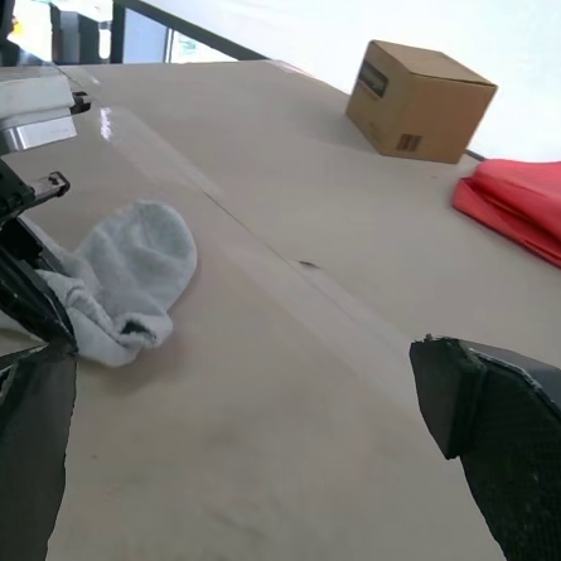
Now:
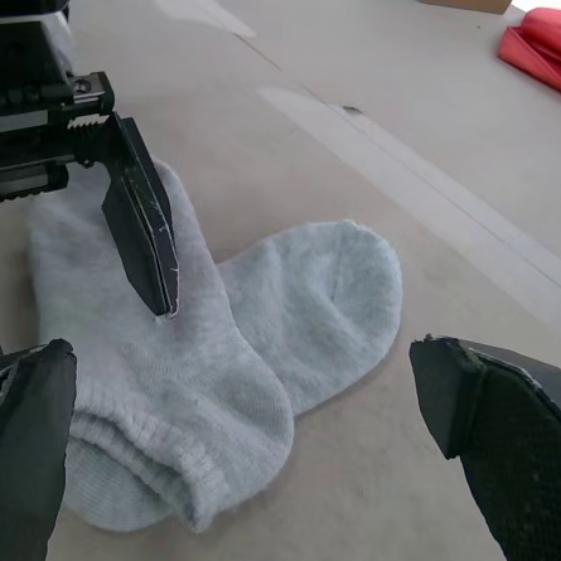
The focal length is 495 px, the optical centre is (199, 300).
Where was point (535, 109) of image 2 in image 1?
[486, 258]
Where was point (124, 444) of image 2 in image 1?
out of view
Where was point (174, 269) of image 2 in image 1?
moved
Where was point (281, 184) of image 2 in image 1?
[233, 348]
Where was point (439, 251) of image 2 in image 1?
[385, 416]
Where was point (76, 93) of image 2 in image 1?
moved
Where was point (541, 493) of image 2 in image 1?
on the gripper
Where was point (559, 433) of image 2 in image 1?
on the gripper
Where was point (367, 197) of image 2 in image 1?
[317, 359]
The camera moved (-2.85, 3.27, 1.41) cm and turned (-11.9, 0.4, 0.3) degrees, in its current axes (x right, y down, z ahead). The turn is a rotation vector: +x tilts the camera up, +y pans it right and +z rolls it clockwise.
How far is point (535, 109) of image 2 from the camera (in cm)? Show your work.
Match in image 1: (486, 258)
Lens distortion: too large to triangulate
Depth by eye ≈ 40.6 cm
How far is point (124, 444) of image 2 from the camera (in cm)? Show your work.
Match in image 1: out of view, so can't triangulate
Depth by eye ≈ 16.6 cm
